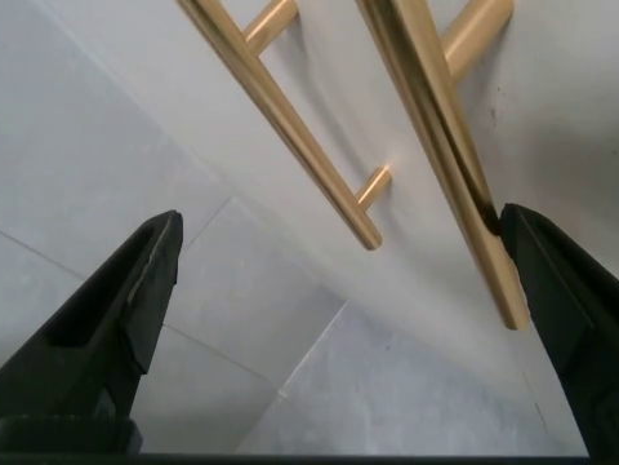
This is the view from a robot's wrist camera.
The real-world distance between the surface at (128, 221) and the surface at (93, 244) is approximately 1.9 inches.
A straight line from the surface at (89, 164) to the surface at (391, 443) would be 24.9 inches long.
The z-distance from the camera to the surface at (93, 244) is 19.9 inches.
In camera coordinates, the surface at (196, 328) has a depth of 25.0 inches.
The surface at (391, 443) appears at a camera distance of 28.2 inches.
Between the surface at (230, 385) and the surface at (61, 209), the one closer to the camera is the surface at (61, 209).
